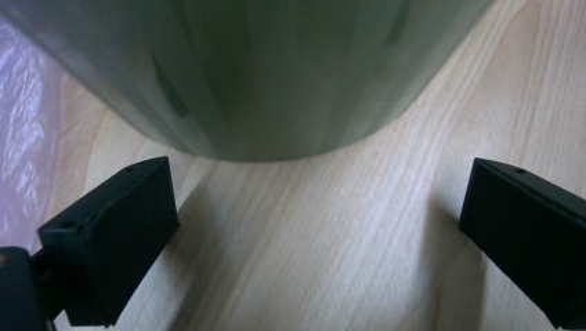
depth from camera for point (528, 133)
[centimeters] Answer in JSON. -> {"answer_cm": 11.0}
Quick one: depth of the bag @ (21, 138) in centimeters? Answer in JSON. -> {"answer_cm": 10.8}
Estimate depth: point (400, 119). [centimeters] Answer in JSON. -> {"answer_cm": 11.2}
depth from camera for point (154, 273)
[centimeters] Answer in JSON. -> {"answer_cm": 8.9}
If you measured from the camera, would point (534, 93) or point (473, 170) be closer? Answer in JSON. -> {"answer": "point (473, 170)"}
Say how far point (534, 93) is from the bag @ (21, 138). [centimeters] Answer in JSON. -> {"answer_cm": 19.5}
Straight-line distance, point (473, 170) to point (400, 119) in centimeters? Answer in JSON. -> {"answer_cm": 3.8}
